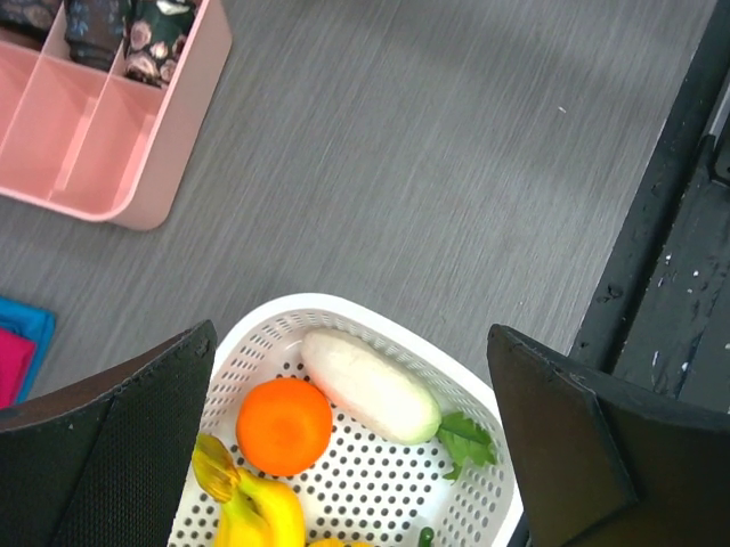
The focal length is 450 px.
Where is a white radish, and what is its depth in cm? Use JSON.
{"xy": [367, 386], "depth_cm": 34.3}
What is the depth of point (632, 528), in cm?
7.5
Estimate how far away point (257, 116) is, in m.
0.428
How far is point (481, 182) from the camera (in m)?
0.422
